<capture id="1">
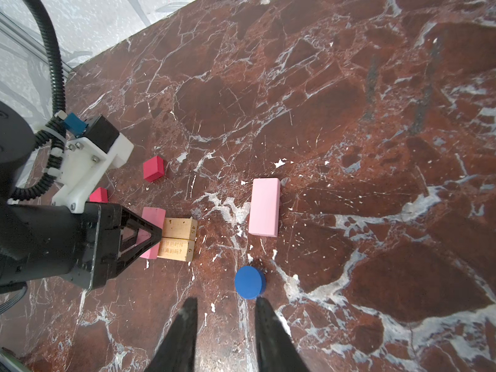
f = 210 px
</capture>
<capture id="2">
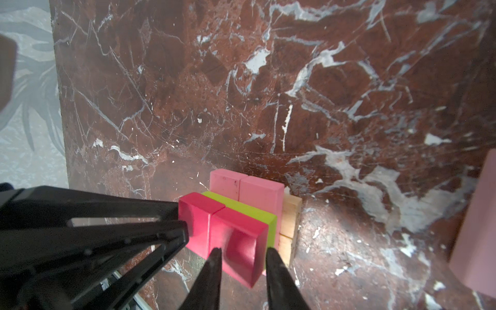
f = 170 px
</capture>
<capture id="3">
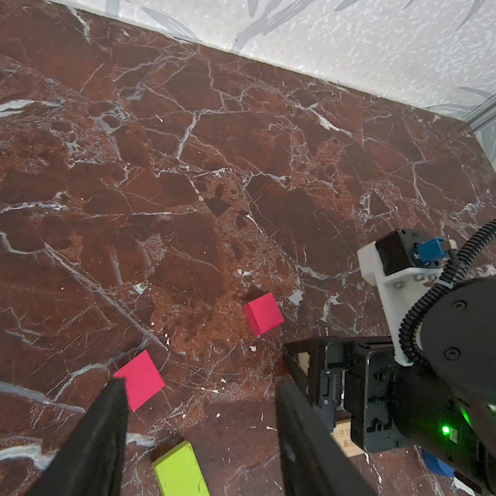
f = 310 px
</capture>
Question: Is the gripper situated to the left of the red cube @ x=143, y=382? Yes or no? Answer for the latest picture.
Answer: no

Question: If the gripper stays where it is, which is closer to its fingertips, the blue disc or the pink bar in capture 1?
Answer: blue disc

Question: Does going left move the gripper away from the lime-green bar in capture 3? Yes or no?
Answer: no

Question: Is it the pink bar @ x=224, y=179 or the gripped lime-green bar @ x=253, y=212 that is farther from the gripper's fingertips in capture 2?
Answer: pink bar

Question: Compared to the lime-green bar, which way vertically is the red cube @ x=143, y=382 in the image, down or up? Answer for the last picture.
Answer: up

